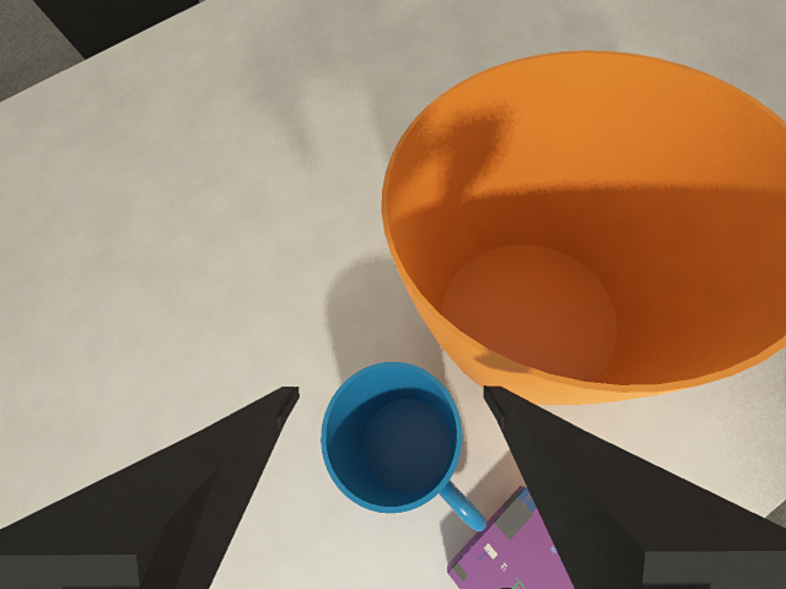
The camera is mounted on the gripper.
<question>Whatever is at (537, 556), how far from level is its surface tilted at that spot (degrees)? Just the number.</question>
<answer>0</answer>
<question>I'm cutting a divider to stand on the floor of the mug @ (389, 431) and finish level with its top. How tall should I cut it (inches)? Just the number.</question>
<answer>3.5</answer>
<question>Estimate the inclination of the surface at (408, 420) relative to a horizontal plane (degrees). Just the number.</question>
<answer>0</answer>
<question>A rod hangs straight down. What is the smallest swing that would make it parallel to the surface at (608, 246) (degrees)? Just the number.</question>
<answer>10</answer>
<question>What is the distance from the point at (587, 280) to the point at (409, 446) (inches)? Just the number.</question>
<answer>8.5</answer>
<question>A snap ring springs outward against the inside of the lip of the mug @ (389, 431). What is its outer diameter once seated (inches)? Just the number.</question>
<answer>3.2</answer>
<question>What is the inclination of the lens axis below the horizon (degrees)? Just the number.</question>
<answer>63</answer>
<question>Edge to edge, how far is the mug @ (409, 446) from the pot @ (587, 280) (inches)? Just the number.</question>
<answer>0.6</answer>
